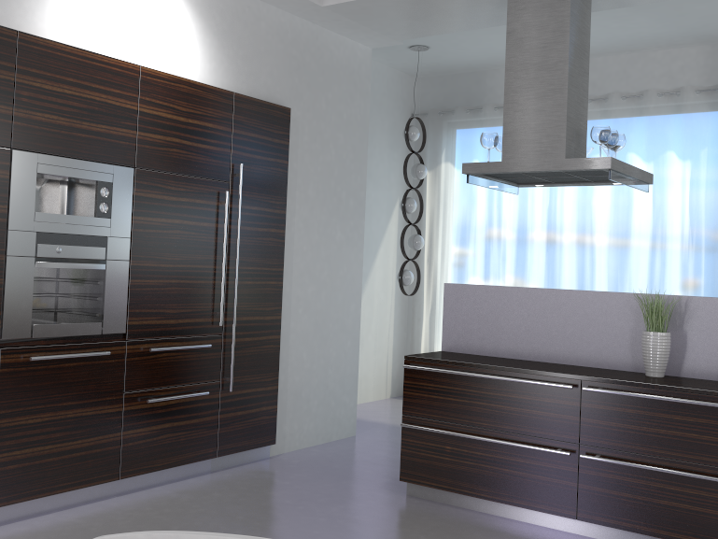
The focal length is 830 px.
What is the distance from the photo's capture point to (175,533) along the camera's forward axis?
1743mm

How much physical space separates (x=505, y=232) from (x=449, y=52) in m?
1.88

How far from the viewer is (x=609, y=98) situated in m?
7.84

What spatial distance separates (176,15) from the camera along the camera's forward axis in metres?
5.04

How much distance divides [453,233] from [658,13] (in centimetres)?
304

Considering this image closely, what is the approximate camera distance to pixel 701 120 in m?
7.44

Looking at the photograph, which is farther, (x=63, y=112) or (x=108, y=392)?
(x=108, y=392)

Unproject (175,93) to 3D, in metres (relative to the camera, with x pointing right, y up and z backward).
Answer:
(-1.12, 1.07, -4.97)

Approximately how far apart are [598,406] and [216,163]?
8.95 feet

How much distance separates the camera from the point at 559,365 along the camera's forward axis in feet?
16.2

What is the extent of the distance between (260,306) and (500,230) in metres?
3.56

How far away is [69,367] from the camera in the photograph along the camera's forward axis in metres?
4.43

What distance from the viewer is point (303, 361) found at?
6.24 m

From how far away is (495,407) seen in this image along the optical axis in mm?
4758

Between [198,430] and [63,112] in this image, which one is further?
[198,430]

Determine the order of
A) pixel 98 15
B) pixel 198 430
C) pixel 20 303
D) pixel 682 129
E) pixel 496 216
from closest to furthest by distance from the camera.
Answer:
1. pixel 20 303
2. pixel 98 15
3. pixel 198 430
4. pixel 682 129
5. pixel 496 216

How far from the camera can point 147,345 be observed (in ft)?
16.0

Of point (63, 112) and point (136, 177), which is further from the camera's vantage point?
point (136, 177)

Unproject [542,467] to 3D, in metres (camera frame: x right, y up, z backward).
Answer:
(1.00, -1.08, -4.60)

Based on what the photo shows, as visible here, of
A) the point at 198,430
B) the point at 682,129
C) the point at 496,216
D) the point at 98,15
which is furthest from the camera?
the point at 496,216

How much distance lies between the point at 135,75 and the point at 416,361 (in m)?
2.37

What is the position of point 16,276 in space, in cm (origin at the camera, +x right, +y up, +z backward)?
(-174, -4, -414)

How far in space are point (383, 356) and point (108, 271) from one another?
4.56 metres
